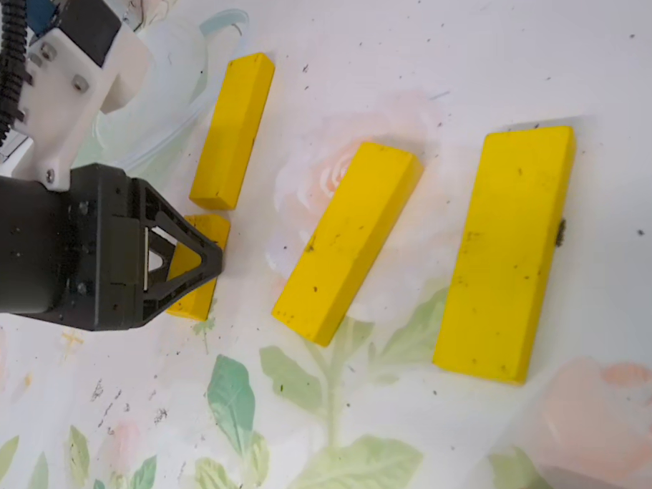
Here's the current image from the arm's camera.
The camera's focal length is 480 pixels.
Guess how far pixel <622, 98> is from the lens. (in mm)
218 mm
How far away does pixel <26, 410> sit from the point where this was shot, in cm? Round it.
34 cm
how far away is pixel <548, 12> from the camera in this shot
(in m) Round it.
0.25 m
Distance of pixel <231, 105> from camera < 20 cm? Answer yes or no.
no
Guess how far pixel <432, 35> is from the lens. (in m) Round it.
0.27 m
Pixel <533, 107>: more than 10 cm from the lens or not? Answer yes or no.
yes
